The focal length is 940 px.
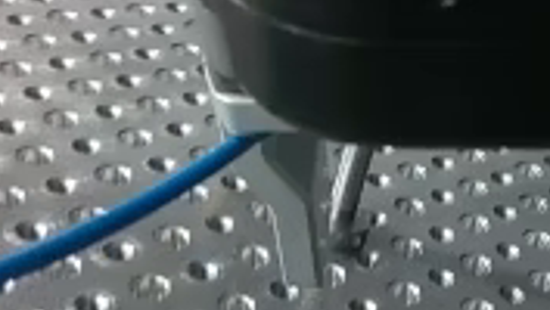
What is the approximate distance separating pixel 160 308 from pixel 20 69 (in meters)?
0.11

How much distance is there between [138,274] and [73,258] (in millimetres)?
15

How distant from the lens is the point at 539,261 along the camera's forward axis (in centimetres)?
26.2

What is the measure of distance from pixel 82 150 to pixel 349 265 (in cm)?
8.1

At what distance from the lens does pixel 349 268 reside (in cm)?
24.2

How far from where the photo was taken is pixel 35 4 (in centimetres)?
33.1

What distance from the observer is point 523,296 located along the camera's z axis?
0.25 metres

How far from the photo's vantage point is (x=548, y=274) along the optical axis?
0.26m

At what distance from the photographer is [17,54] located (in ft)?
0.99

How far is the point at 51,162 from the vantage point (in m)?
0.26

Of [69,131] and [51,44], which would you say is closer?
[69,131]

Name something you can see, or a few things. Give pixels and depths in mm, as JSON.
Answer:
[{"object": "thin rod", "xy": [349, 193], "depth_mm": 246}]

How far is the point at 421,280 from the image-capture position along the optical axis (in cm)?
24.4

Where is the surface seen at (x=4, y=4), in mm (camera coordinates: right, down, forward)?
(-87, -49, 331)

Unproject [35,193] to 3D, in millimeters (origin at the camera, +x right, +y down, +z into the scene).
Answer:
(-58, 10, 246)

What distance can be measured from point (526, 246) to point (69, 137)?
0.13 meters
